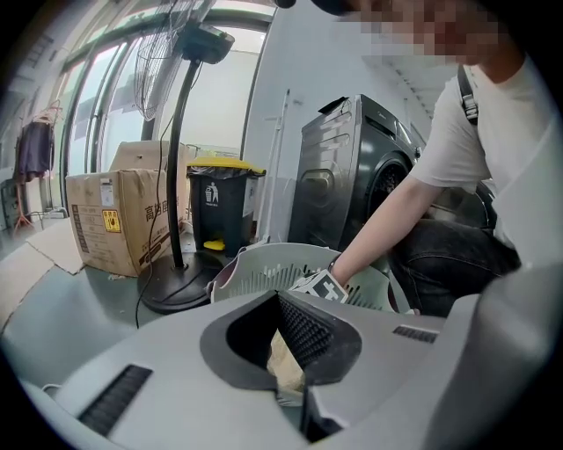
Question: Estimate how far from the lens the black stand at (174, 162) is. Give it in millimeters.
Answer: ~368 mm.

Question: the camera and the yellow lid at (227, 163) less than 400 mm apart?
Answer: No.

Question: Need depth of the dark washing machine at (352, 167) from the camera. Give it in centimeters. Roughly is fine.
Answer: ~40 cm.

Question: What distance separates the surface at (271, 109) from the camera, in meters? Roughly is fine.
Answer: ~0.83 m.

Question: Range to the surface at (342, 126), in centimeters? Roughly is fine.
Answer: ~41 cm.

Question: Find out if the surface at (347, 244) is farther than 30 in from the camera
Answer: No.

